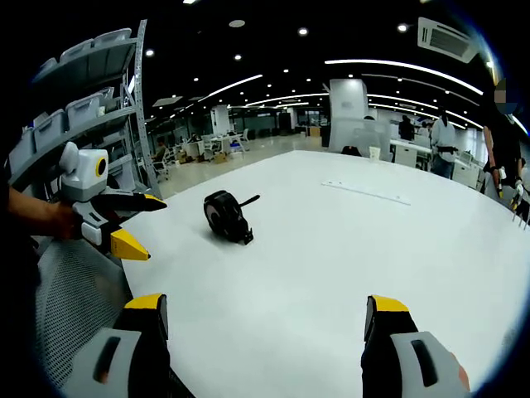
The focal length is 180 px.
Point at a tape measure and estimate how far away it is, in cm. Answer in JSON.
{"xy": [224, 213], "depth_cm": 29.9}
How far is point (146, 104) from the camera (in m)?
3.632
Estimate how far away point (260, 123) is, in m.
5.406
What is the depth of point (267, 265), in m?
0.260
